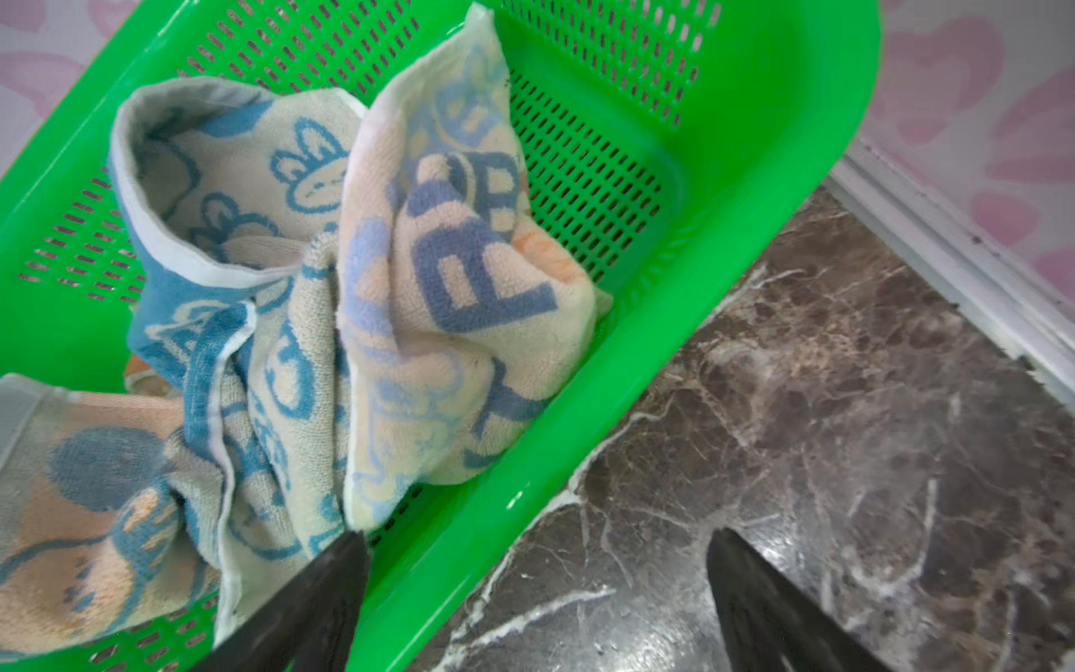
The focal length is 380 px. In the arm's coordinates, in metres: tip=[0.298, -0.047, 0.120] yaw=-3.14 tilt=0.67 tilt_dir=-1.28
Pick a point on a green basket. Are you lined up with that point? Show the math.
Green basket: pixel (688, 110)
Going straight down, the gripper lands at: (577, 474)
Error right in the picture ≈ 0.061 m
Error up in the picture ≈ 0.162 m
Picture right, in the arm's axes = (cos(yaw), sin(yaw)) = (cos(-3.14), sin(-3.14)) = (-1.000, -0.002)
Picture up, in the arm's axes = (-sin(yaw), cos(yaw)) = (0.002, -1.000)
Move = error right * picture right + error up * picture up = 0.061 * (-1.000, -0.002) + 0.162 * (0.002, -1.000) = (-0.061, -0.162) m
Goal = tip + move = (0.298, -0.047) + (-0.061, -0.162) = (0.237, -0.209) m
Length of the move = sqrt((-0.061)^2 + (-0.162)^2) = 0.173 m
Lined up (within 0.02 m)? 0.173 >= 0.02, so no
